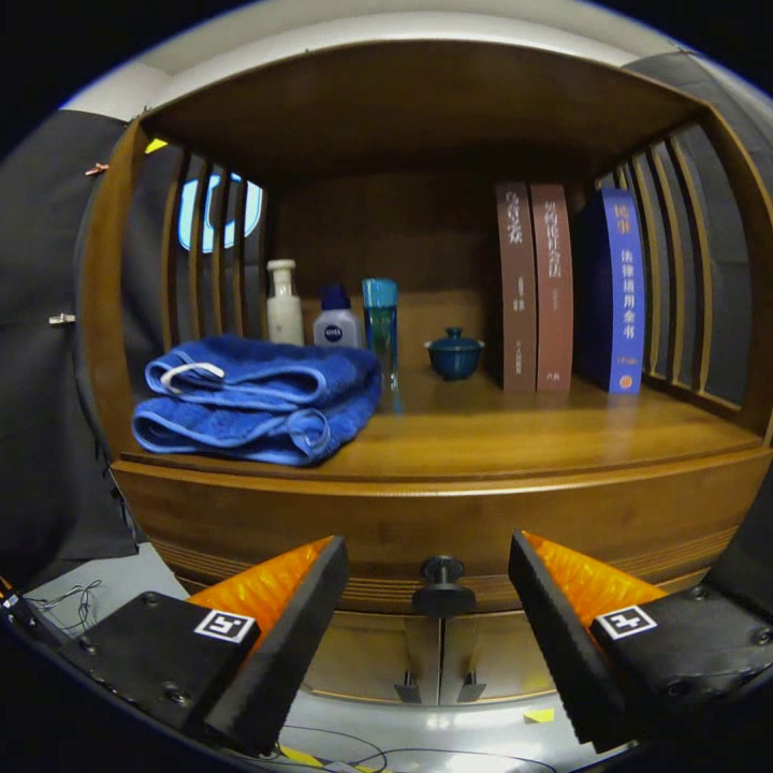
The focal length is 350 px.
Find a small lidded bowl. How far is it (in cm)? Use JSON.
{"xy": [453, 354], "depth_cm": 39.8}
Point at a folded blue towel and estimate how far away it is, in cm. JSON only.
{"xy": [257, 396], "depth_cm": 21.8}
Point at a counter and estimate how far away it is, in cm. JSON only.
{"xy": [548, 436], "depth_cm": 24.2}
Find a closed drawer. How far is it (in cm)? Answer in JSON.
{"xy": [440, 520], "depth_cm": 18.9}
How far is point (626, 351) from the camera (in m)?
0.33
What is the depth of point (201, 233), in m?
0.29
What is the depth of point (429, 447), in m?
0.23
